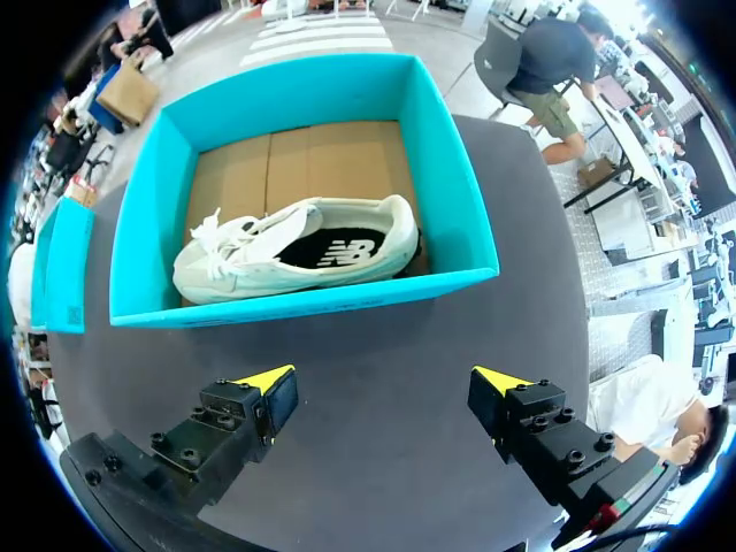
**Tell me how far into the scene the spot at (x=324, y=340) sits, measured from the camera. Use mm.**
280 mm

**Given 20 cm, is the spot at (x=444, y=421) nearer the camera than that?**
no

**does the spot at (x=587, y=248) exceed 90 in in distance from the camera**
no

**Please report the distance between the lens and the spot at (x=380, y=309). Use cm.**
29.3 cm

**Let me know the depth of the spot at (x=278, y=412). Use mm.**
83 mm

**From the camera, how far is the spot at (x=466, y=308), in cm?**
30.7 cm

